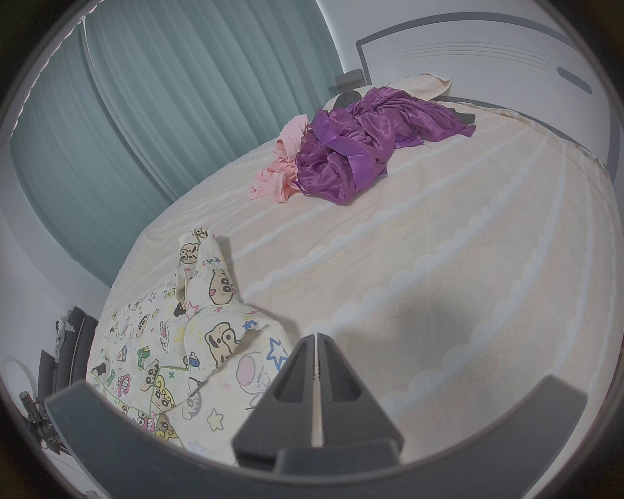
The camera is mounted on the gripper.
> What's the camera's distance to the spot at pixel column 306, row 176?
10.5 inches.
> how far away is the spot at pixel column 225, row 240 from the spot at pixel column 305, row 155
8.3 inches.
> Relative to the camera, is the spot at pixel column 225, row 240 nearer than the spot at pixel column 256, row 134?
Yes.
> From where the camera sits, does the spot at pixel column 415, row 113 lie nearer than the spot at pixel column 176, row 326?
No.
